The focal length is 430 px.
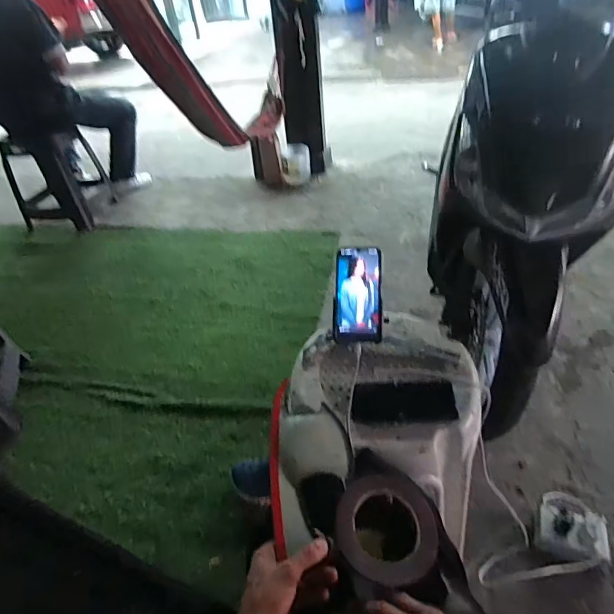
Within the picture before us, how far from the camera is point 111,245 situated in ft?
6.62

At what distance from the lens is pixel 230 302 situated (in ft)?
5.31

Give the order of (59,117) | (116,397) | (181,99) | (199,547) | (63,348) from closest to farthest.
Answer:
(199,547) → (181,99) → (116,397) → (63,348) → (59,117)

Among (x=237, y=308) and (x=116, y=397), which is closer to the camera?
(x=116, y=397)

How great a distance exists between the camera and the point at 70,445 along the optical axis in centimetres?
125.7

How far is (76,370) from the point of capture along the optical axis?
1.43 m

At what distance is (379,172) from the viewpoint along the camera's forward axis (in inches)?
96.08

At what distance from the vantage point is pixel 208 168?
2.65 m

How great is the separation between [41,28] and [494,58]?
72.94 inches

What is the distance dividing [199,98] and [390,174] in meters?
1.40

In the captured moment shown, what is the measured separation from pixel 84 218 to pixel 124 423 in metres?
1.31

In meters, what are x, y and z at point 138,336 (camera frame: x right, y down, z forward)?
(-0.591, 0.103, 1.501)

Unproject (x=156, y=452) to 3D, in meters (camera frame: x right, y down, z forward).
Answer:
(-0.412, 0.397, 1.187)

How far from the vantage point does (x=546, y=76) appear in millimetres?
760

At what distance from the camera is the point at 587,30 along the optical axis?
0.77 metres

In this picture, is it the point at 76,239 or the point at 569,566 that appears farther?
the point at 76,239

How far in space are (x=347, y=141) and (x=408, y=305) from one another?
156.4 centimetres

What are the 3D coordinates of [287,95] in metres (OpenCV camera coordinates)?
(-0.097, -1.069, 2.125)

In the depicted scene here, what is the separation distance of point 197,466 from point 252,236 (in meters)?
1.08

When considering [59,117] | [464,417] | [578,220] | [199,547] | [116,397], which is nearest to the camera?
[464,417]

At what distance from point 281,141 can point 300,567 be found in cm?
215.5

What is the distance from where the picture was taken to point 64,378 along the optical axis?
141.1 cm

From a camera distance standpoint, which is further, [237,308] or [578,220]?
[237,308]
